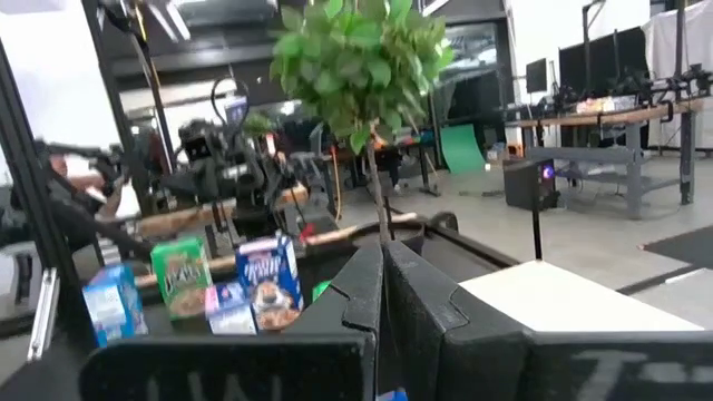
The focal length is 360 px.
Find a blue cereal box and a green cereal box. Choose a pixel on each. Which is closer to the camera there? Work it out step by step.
Blue cereal box: pixel (265, 261), depth ≈ 50.3 cm
Green cereal box: pixel (179, 261), depth ≈ 64.0 cm
Depths: 50.3 < 64.0
Closer: blue cereal box
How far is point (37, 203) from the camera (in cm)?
62.1
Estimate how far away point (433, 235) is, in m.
0.773
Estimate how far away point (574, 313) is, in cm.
34.1
